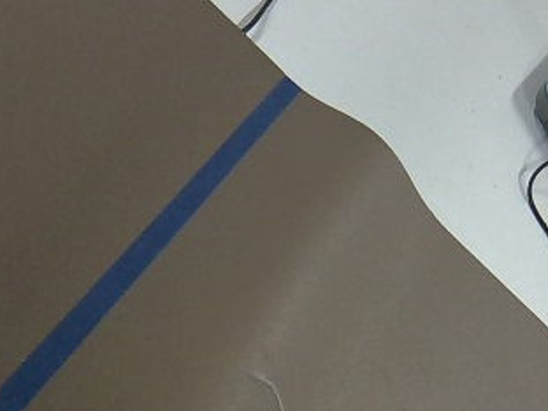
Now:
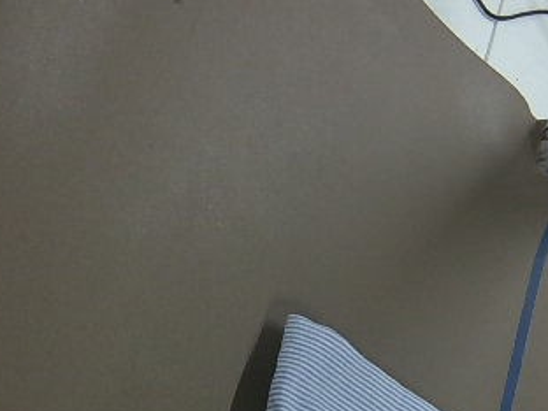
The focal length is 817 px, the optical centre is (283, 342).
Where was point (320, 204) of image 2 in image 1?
out of view
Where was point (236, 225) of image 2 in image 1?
out of view
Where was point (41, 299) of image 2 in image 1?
out of view
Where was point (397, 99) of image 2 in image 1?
out of view
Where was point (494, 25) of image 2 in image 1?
out of view
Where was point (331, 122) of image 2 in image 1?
out of view
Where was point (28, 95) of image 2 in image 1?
out of view
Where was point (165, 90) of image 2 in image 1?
out of view
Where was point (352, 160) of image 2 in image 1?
out of view
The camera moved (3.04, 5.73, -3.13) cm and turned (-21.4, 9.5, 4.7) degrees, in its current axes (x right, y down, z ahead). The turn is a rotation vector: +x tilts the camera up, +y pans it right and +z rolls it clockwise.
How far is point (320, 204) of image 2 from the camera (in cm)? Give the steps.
Same point in image 1: out of view, so can't triangulate
Estimated depth ≈ 40.2 cm
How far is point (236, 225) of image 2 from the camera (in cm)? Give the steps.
Same point in image 1: out of view, so can't triangulate
Estimated depth ≈ 36.8 cm
